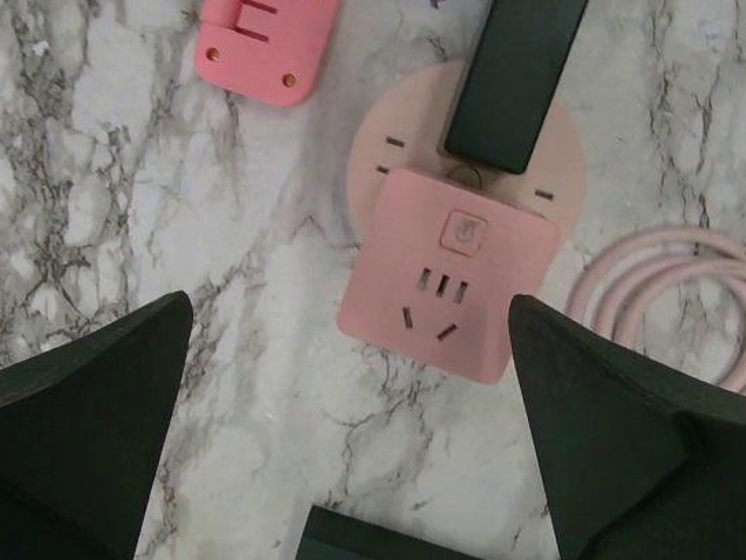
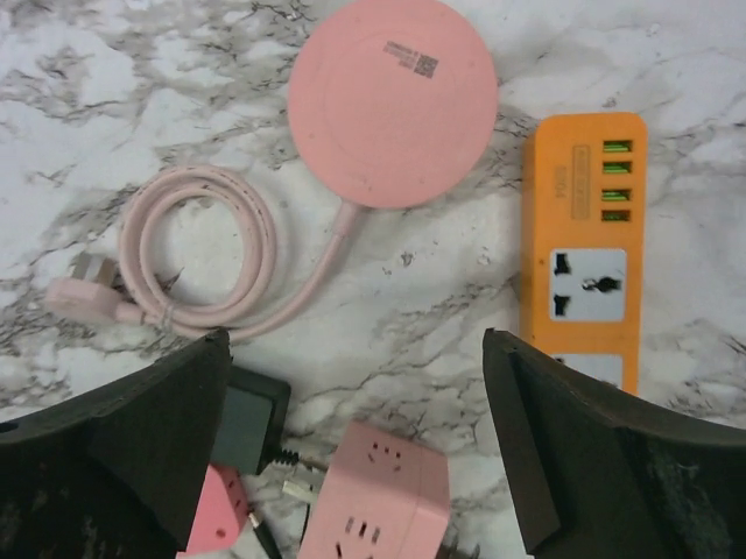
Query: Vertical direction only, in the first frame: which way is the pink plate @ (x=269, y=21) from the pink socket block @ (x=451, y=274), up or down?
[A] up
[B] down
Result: [A]
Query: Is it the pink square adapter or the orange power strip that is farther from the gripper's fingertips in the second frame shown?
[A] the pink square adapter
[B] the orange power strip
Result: [B]
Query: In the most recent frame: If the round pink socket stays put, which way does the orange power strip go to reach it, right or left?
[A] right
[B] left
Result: [B]
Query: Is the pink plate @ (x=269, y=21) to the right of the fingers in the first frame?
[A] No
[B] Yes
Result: [A]
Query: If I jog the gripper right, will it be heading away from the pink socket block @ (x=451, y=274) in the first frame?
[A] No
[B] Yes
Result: [A]
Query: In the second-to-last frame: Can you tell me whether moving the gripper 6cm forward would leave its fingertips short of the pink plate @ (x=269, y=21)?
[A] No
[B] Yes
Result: [B]
